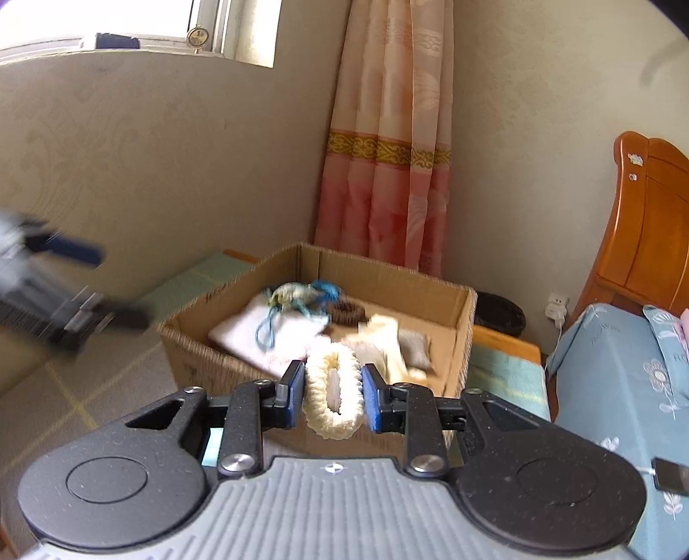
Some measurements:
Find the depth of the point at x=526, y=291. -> 108.9cm
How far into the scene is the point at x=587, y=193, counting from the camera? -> 83.0cm
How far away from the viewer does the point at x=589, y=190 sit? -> 82.1cm
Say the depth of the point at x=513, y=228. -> 102.1cm
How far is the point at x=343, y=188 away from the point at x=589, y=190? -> 88.4cm
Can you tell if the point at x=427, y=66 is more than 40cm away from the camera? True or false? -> True
